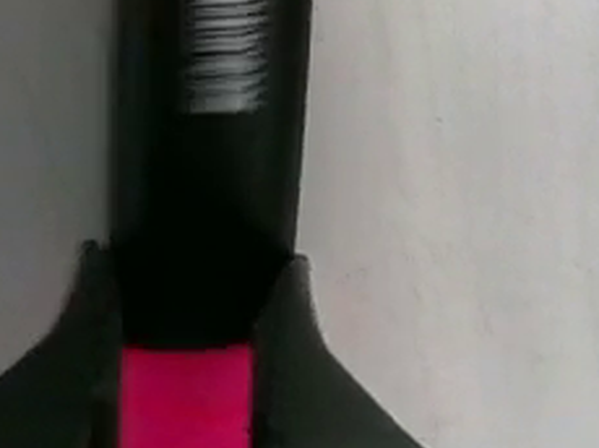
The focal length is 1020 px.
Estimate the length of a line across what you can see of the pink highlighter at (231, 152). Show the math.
Real size ≈ 2.4 cm
Edges: (116, 147), (300, 155)
Apparent size = √((300 − 116)² + (155 − 147)²) = 184 px
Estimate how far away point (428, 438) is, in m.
0.172
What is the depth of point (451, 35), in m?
0.141
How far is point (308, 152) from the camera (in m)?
0.148
